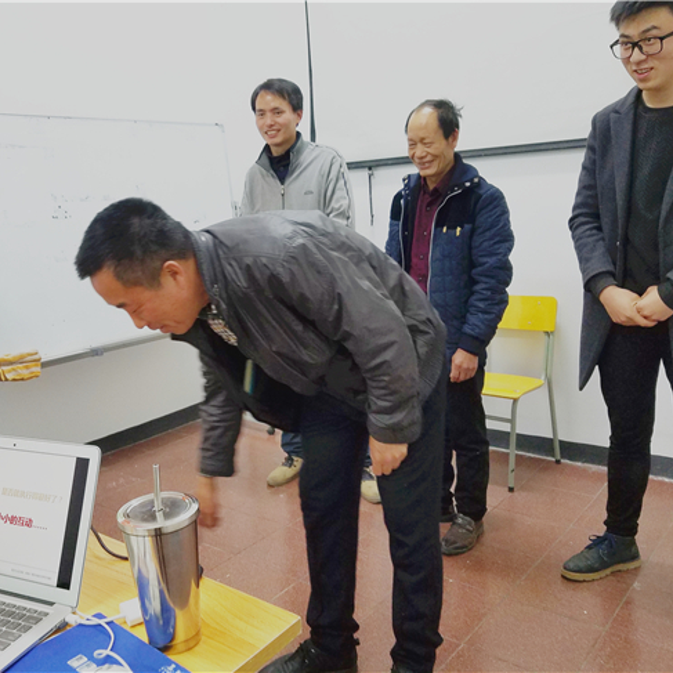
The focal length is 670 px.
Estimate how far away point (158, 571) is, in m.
0.774
